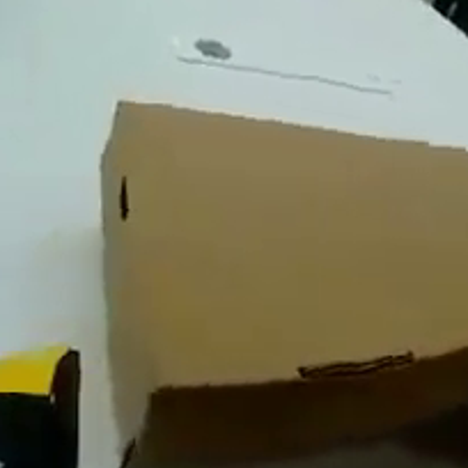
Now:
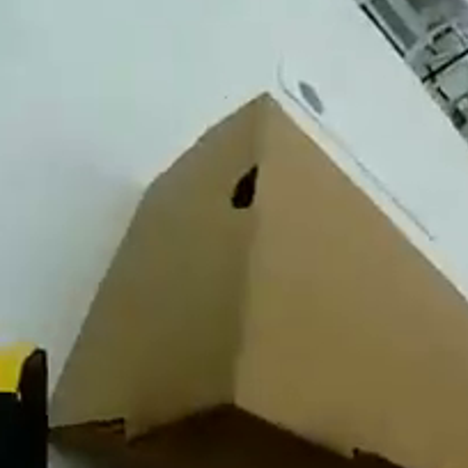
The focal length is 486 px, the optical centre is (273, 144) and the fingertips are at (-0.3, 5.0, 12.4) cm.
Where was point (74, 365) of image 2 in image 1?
[112, 401]
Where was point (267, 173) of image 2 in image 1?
[135, 174]
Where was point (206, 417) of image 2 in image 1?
[160, 406]
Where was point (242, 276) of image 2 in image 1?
[143, 272]
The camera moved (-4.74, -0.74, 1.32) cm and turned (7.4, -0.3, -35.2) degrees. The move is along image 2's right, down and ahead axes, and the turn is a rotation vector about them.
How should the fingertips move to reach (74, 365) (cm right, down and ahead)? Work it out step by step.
Same point in image 1: (112, 401)
Lens distortion: too large to triangulate
Depth ~ 15.9 cm
Right of the camera ~ -7.5 cm
Down from the camera ~ 8.4 cm
Offset = (right, down, depth) - fingertips = (-7.5, 8.4, 15.9) - (-0.3, 5.0, 12.4) = (-7.2, 3.4, 3.5) cm
Is that point where the fingertips would close? no
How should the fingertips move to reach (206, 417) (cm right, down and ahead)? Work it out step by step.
Same point in image 1: (160, 406)
Lens distortion: too large to triangulate
Depth ~ 10.2 cm
Right of the camera ~ -1.6 cm
Down from the camera ~ 6.5 cm
Offset = (right, down, depth) - fingertips = (-1.6, 6.5, 10.2) - (-0.3, 5.0, 12.4) = (-1.3, 1.5, -2.2) cm
Is that point where the fingertips would close? maybe
